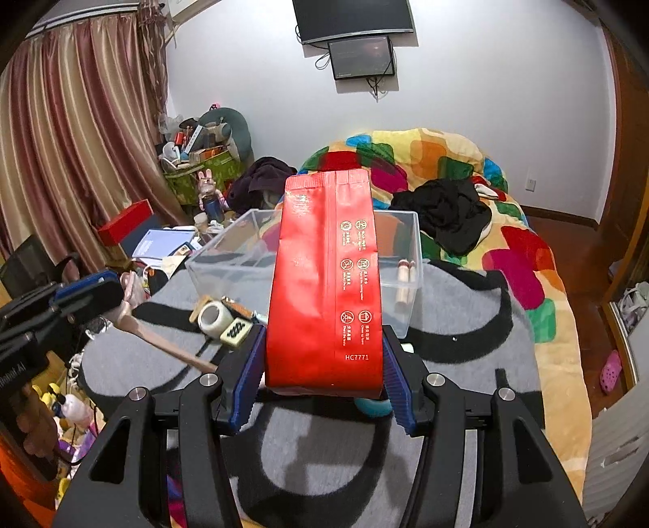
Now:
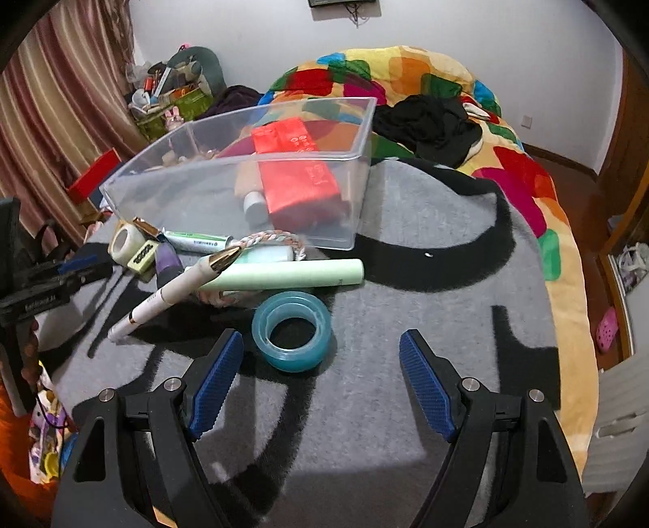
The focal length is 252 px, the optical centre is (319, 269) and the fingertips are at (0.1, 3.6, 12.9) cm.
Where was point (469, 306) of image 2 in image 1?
[481, 370]
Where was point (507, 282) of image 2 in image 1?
[507, 352]
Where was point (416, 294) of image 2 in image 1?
[448, 365]
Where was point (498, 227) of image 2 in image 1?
[501, 314]
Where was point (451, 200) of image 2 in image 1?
[469, 296]
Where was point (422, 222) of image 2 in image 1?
[449, 314]
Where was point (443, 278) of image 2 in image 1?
[464, 353]
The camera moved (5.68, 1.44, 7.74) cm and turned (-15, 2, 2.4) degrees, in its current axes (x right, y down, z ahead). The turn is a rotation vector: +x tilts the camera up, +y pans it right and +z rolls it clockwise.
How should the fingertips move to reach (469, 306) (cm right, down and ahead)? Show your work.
In image 1: (481, 370)
Lens distortion: too large to triangulate
Estimated depth ≈ 13.0 cm
Right of the camera ≈ 9.0 cm
Down from the camera ≈ 2.2 cm
Offset = (right, down, depth) − fingertips = (9.0, 2.2, 13.0) − (0.1, 3.6, 12.9) = (8.9, -1.4, 0.1) cm
If I closed now, would that point be between the fingertips? no
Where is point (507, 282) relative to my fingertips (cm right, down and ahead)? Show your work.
In image 1: (507, 352)
Lens distortion: too large to triangulate
Estimated depth ≈ 13.5 cm
Right of the camera ≈ 12.8 cm
Down from the camera ≈ 0.9 cm
Offset = (right, down, depth) − fingertips = (12.8, 0.9, 13.5) − (0.1, 3.6, 12.9) = (12.7, -2.7, 0.6) cm
If I closed now, would that point be between the fingertips? no
